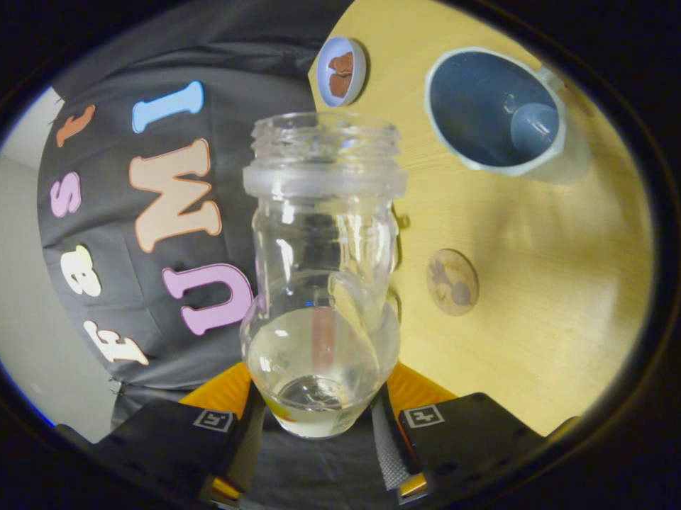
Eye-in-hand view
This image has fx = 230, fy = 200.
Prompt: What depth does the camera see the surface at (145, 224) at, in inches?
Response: 21.6 inches

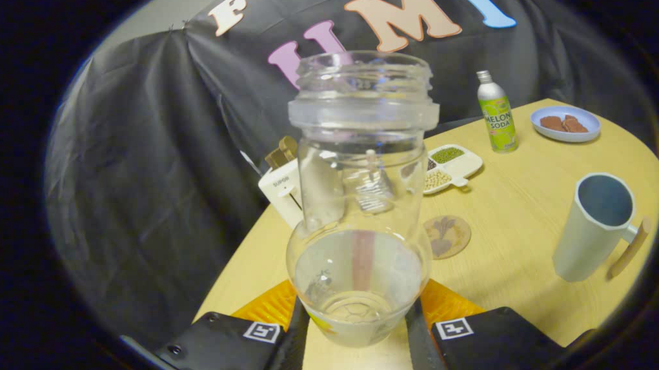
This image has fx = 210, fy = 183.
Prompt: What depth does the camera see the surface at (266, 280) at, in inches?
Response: 13.8 inches

